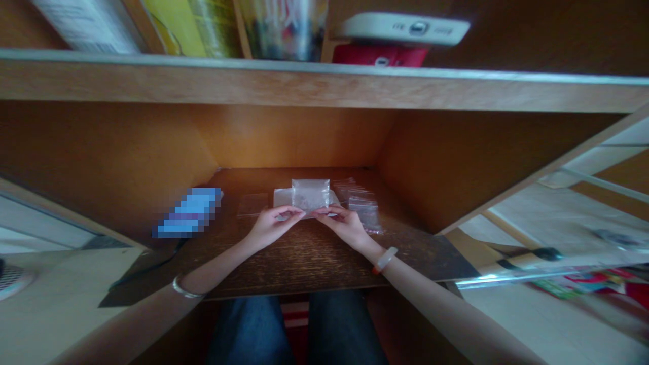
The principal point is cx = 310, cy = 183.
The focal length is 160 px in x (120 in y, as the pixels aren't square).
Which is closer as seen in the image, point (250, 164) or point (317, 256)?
point (317, 256)

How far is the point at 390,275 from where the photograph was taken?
0.815ft

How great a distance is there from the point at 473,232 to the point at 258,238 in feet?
1.918

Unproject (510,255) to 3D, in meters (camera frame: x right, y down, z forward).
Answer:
(0.500, 0.238, 0.404)

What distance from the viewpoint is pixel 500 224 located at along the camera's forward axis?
1.326 feet

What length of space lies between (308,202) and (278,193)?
97mm

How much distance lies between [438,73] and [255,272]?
1.281 feet

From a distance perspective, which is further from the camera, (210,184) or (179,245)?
(210,184)

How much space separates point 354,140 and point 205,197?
1.536 ft

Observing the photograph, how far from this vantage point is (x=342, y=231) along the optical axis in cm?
27.9

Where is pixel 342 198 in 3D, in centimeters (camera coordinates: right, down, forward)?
(8.9, 5.6, 44.4)

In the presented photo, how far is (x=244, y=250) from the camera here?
264mm

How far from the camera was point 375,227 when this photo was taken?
1.186 ft

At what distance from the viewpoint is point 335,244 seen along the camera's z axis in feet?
1.070

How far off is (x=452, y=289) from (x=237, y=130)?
66.7cm

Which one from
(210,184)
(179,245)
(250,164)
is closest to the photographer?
(179,245)

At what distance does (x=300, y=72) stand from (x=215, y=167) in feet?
1.760

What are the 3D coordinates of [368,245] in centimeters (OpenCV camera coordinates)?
(9.7, 13.6, 26.8)

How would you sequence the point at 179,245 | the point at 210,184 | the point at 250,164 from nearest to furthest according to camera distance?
the point at 179,245 < the point at 210,184 < the point at 250,164

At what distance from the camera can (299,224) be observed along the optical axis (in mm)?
363

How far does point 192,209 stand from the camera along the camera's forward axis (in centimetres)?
34.7

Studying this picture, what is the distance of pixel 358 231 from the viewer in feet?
0.911
